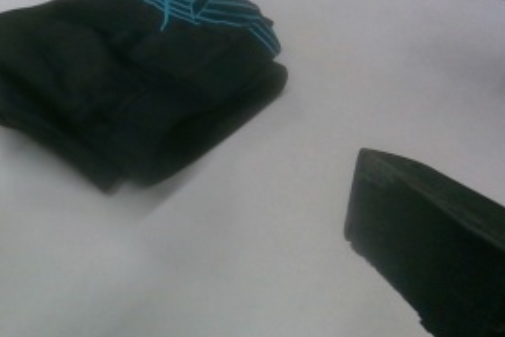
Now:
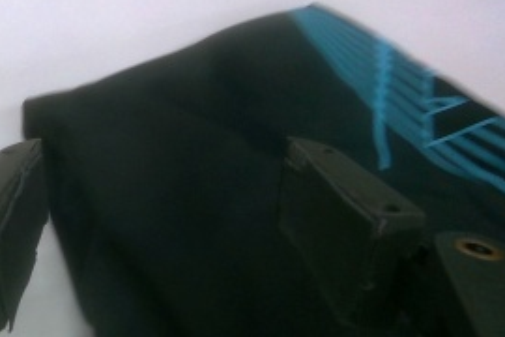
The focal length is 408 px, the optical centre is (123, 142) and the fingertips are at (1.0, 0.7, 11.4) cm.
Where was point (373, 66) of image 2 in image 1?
out of view
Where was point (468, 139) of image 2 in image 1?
[209, 8]
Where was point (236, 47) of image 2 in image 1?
out of view
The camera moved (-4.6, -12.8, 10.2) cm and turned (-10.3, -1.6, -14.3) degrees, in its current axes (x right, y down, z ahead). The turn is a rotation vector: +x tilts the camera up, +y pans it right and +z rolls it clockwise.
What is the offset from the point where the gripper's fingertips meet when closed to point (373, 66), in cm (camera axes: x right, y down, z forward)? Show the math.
Same point in image 1: out of view, so can't triangulate
Depth ≈ 19.7 cm
Right of the camera = (x - centre x) · depth / focal length = (373 - 123) · 19.7 / 408 = 12.1 cm
Down from the camera = (y - centre y) · depth / focal length = (66 - 142) · 19.7 / 408 = -3.7 cm
Offset = (right, down, depth) - fingertips = (12.1, -3.7, 19.7) - (1.0, 0.7, 11.4) = (11.1, -4.4, 8.3) cm
Between the fingers? no
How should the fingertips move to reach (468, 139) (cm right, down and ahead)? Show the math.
Same point in image 1: (209, 8)
Lens distortion: small
Without the rotation = (209, 8) rotated by (10.3, 1.6, 14.3) degrees = (271, -50)
Shift in x = 271 - 468 = -197 px
Pixels from centre = 271 - 123 = 148 px
Depth = (focal length · move right - pixels from centre · move ahead) / shift = (408 · (-4.6) - 148 · 10.2) / (-197) = (-1876.8 - 1509.6) / (-197) = -3386.4 / (-197) = 17.2 cm
Right of the camera ≈ 14.7 cm
Down from the camera ≈ -0.1 cm
Offset = (right, down, depth) - fingertips = (14.7, -0.1, 17.2) - (1.0, 0.7, 11.4) = (13.7, -0.8, 5.8) cm
Between the fingers? no
